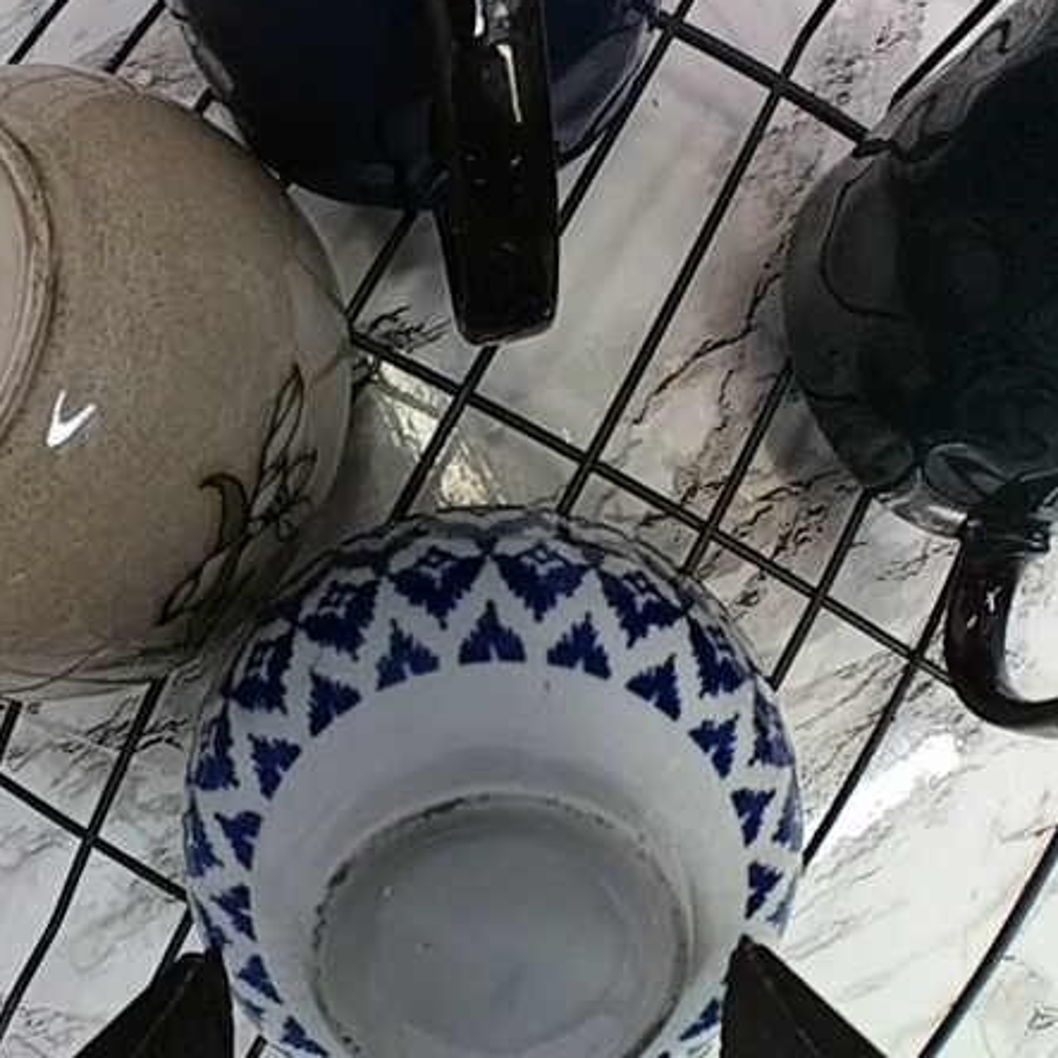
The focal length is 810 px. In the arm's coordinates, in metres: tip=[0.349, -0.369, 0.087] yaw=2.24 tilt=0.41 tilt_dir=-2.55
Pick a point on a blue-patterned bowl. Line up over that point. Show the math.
Blue-patterned bowl: pixel (495, 810)
Going straight down, the gripper lands at: (474, 996)
Gap right in the picture: about 0.003 m
Gap up in the picture: about 0.027 m
Picture right, in the arm's axes = (cos(yaw), sin(yaw)) = (cos(2.24), sin(2.24)) = (-0.620, 0.784)
Picture up, in the arm's axes = (-sin(yaw), cos(yaw)) = (-0.784, -0.620)
Move = gap right * picture right + gap up * picture up = 0.003 * (-0.620, 0.784) + 0.027 * (-0.784, -0.620) = (-0.023, -0.014) m
New position = tip + move = (0.349, -0.369) + (-0.023, -0.014) = (0.326, -0.383) m
Distance to move = sqrt((-0.023)^2 + (-0.014)^2) = 0.027 m
Lined up before moving (within 0.02 m)? 0.027 >= 0.02, so no
